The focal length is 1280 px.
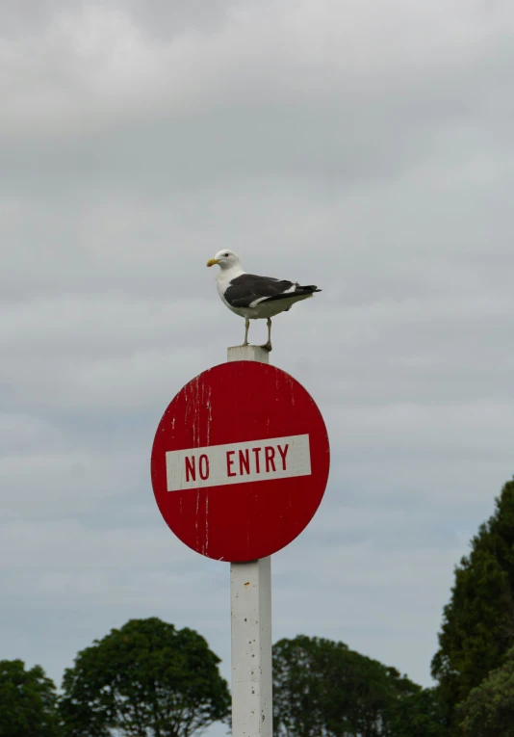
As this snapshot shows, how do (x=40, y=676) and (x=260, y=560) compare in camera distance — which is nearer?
(x=260, y=560)

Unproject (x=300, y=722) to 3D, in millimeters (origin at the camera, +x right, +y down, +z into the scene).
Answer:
(1488, 12002, 43469)

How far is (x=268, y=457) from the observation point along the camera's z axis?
21.5 ft

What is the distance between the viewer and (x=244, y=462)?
658 cm

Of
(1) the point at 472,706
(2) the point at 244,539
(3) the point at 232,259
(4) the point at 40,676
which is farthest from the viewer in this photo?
(4) the point at 40,676

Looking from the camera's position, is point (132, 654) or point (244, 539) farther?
point (132, 654)

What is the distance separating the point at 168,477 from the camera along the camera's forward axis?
22.4 ft

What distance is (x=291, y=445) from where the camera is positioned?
6.55 m

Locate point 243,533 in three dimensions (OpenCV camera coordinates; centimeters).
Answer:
(-7, 84, 652)

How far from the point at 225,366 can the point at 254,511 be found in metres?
0.80

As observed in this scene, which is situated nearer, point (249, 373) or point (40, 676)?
point (249, 373)

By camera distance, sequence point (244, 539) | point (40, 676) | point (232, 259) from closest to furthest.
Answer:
1. point (244, 539)
2. point (232, 259)
3. point (40, 676)

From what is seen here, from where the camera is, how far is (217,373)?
679 cm

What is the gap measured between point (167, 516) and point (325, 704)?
125 feet

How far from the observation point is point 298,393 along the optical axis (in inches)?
260

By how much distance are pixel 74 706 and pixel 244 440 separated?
35657mm

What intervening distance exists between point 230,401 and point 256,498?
538 mm

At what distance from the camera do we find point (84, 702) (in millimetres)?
40250

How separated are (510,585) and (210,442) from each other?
35.2 metres

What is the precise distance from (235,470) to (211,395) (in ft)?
1.46

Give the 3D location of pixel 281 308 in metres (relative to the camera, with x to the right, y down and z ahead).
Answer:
(0.14, -0.34, 7.26)

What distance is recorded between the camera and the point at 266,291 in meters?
7.18

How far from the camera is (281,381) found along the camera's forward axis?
21.8 ft
